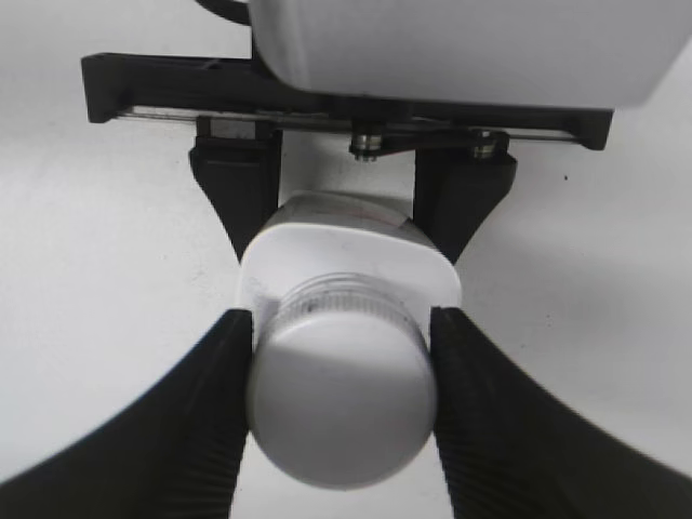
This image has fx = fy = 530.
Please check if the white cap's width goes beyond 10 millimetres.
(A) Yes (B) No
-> A
